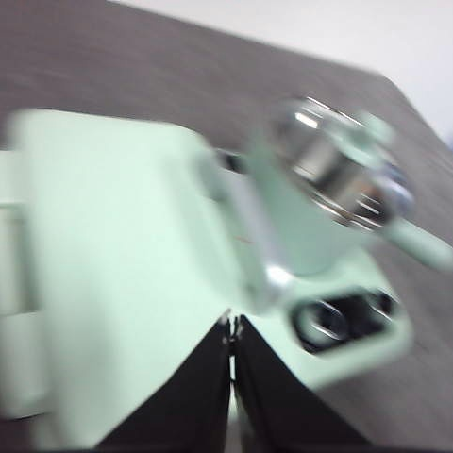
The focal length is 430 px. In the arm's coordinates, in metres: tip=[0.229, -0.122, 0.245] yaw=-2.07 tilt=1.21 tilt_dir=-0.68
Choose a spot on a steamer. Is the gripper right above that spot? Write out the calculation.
Steamer: at (250, 219)
Going straight down, the gripper lands: below the picture
Error right in the picture ≈ 0.053 m
Error up in the picture ≈ 0.157 m
Picture right, in the arm's axes = (cos(yaw), sin(yaw)) = (cos(-2.07), sin(-2.07)) = (-0.479, -0.878)
Picture up, in the arm's axes = (-sin(yaw), cos(yaw)) = (0.878, -0.479)
Move = error right × picture right + error up × picture up = 0.053 × (-0.479, -0.878) + 0.157 × (0.878, -0.479) = (0.112, -0.122) m
New position = tip + move = (0.229, -0.122) + (0.112, -0.122) = (0.341, -0.244) m
Distance to move = √(0.112² + (-0.122)²) = 0.166 m
Lined up (within 0.02 m)? 0.166 ≥ 0.02, so no
